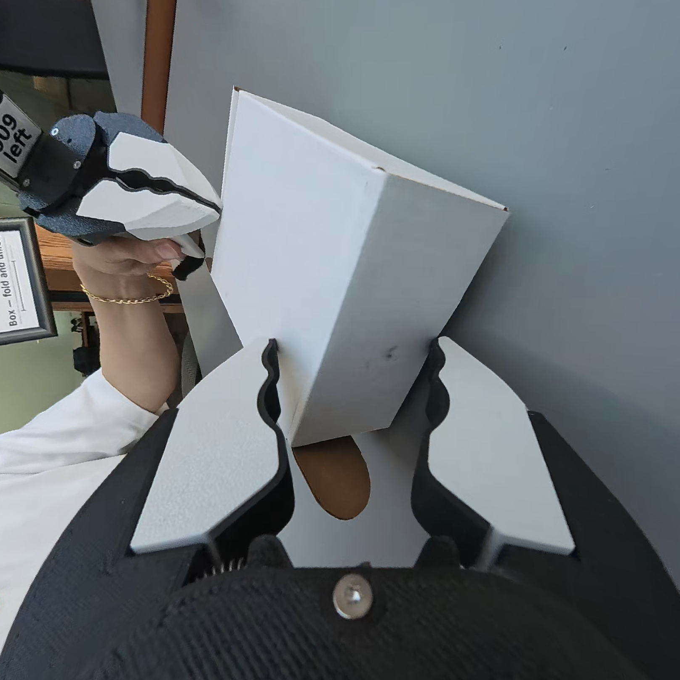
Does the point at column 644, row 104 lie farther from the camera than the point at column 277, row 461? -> Yes
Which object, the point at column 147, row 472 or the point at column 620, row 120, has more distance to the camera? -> The point at column 620, row 120
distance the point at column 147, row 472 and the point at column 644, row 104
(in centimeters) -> Around 15.9 cm
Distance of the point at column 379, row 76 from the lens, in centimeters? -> Around 17.9 cm
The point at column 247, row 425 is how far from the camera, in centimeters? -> Around 8.5 cm
